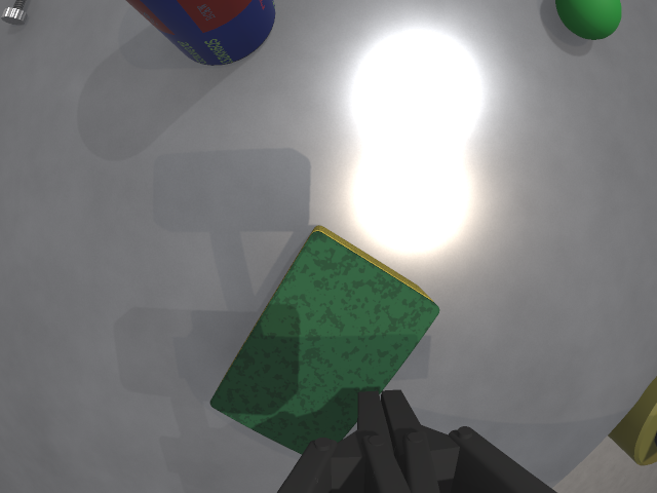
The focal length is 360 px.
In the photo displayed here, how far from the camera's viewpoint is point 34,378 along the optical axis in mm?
184

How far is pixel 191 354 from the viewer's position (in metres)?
0.179

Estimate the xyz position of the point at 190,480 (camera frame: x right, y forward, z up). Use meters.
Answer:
(-0.090, 0.192, -0.155)

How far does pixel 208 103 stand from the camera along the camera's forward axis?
0.527 ft

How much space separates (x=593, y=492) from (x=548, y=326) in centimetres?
195.6

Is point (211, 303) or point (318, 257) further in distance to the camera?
point (211, 303)

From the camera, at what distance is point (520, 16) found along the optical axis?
0.500 ft

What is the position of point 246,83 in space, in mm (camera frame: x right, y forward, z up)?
(-39, 159, 79)

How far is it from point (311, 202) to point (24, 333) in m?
0.214

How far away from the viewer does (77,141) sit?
16.2 centimetres

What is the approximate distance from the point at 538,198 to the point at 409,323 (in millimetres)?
100

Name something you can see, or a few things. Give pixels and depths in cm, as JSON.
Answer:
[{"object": "ball", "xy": [590, 16], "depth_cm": 12.4}, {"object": "sponge", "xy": [323, 344], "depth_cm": 14.0}]

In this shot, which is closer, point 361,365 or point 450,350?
point 361,365

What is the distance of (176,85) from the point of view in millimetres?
159

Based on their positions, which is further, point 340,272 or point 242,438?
point 242,438

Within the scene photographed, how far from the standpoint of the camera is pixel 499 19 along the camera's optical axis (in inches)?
6.03

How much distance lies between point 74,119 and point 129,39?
0.180 ft

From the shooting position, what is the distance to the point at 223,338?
177mm
